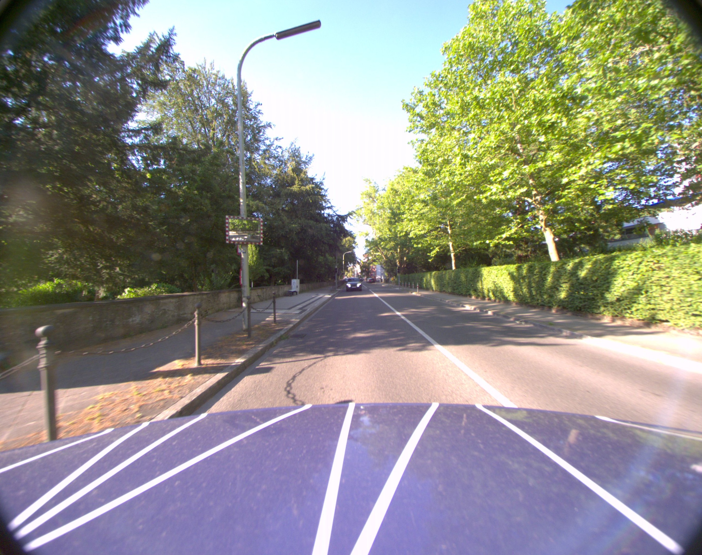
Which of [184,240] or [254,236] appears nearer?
[254,236]

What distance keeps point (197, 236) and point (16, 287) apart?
4.47m

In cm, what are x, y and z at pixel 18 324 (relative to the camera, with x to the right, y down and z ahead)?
(-554, 74, 409)

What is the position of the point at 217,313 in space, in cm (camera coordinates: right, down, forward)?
(-541, 133, 987)

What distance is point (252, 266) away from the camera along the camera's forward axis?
19090 mm

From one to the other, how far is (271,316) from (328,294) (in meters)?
12.5

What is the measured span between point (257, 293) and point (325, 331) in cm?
766

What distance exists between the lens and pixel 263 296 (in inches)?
579

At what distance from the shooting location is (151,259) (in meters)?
7.67

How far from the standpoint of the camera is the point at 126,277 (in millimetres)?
7212

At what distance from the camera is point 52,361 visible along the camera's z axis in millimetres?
4567

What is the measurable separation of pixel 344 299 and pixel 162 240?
12847 millimetres

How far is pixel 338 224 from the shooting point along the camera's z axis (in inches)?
1376

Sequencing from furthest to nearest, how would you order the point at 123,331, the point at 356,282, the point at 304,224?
the point at 356,282 > the point at 304,224 > the point at 123,331

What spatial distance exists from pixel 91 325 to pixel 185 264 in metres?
6.89

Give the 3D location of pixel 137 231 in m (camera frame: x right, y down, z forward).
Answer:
(-5.82, -1.33, 6.69)

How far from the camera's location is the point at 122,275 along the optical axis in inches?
285

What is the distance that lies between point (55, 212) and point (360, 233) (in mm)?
62515

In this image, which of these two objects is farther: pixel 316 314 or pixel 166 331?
pixel 316 314

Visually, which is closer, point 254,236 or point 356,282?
point 254,236

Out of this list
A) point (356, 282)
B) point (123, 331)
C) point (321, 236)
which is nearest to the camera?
point (123, 331)

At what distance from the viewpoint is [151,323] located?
267 inches

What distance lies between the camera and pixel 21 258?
193 inches
